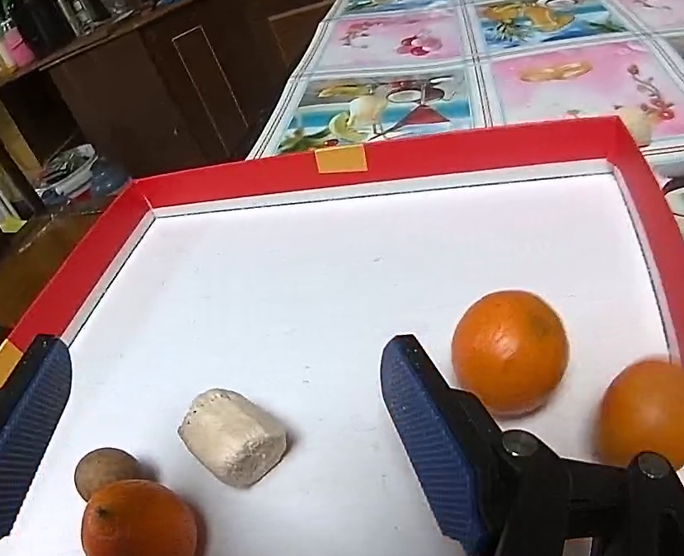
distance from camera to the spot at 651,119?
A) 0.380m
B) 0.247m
B
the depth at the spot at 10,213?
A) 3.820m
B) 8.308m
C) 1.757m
C
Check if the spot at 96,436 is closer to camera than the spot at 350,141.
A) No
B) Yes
B
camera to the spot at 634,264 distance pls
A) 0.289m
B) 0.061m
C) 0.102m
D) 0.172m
D
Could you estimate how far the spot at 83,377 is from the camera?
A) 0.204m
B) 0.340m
A
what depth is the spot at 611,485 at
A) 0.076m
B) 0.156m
A
